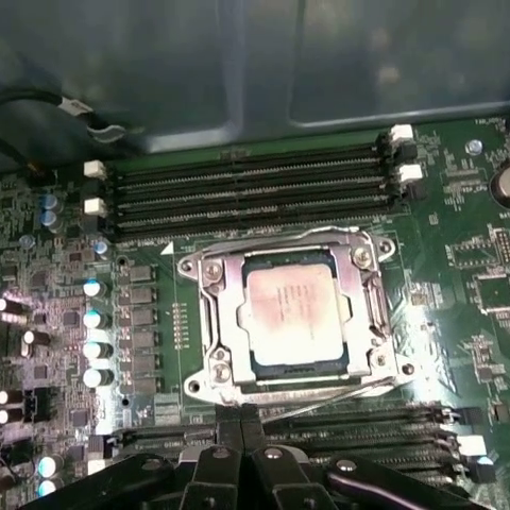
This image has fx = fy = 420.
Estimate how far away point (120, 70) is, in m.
0.17
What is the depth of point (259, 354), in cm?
18.4
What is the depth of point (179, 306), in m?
0.20
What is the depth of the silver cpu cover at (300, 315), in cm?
18.7
